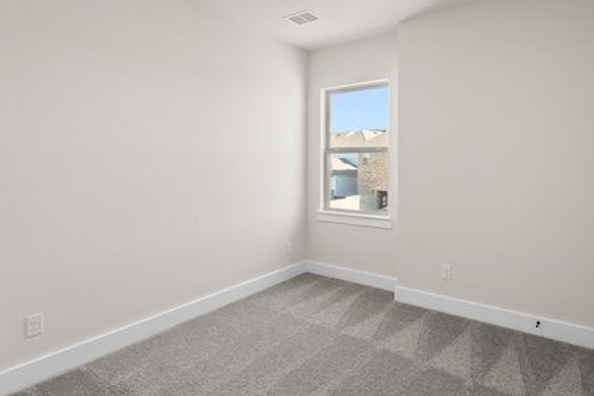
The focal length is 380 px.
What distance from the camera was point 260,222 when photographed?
4041 mm

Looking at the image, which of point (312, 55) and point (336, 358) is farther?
point (312, 55)

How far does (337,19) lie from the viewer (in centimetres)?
348

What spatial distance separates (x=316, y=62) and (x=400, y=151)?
166 cm

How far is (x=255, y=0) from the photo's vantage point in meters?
3.07

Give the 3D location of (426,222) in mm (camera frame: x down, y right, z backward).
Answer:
(213, 1211, -3489)

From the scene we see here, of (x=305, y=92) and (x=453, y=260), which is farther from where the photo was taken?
(x=305, y=92)

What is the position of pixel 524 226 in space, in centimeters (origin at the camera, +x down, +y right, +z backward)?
(22, 182, -298)

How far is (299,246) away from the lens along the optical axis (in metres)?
4.61

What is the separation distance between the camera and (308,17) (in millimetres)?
3417

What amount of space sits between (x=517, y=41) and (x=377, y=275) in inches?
102

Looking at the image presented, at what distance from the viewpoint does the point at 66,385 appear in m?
2.42

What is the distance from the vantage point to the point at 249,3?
10.3 ft

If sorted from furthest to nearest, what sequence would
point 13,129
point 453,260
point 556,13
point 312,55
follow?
point 312,55, point 453,260, point 556,13, point 13,129

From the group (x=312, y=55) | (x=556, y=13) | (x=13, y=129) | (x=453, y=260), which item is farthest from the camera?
(x=312, y=55)

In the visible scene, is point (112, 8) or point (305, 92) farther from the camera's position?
point (305, 92)

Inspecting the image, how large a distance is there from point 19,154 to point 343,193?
3197 millimetres

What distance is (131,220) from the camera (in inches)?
114

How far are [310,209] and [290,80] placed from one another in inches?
61.8

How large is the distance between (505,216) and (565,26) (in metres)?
1.52

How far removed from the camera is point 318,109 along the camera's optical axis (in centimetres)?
450

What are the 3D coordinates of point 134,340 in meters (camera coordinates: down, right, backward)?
(1.05, -1.21, -2.97)

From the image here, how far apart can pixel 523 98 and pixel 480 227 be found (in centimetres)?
111
